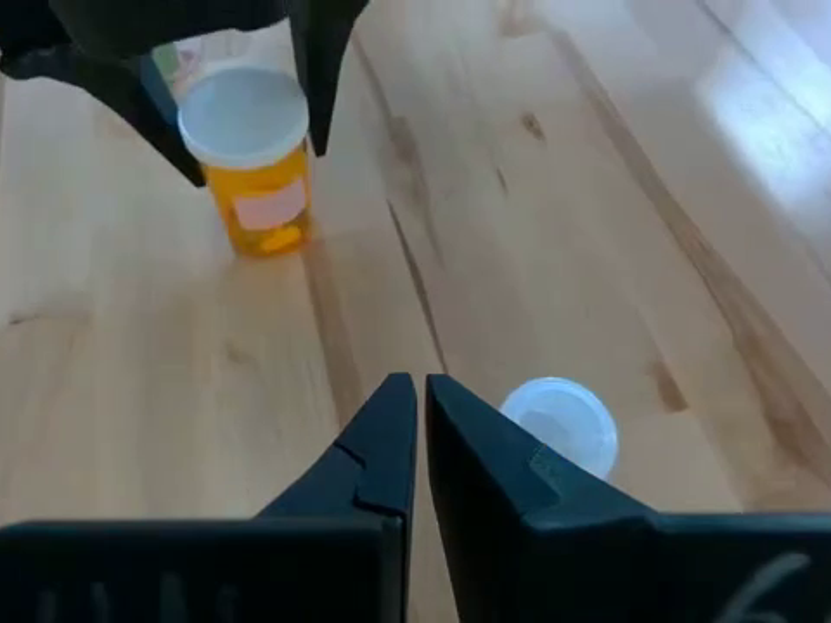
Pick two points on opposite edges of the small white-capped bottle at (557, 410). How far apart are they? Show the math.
True span ≈ 2.9 cm
Endpoints: (520, 386), (617, 450)
Span in the image = √((617 − 520)² + (450 − 386)²) = 116 px
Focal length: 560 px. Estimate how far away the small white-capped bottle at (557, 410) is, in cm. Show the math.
Distance = focal length × true span ÷ span in the image = 560 × 2.9 ÷ 116 = 14.0 cm
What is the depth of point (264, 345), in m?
0.222
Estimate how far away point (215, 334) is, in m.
0.224
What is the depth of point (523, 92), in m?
0.293
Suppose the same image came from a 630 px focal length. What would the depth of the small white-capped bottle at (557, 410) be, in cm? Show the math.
Distance = focal length × true span ÷ span in the image = 630 × 2.9 ÷ 116 = 15.8 cm
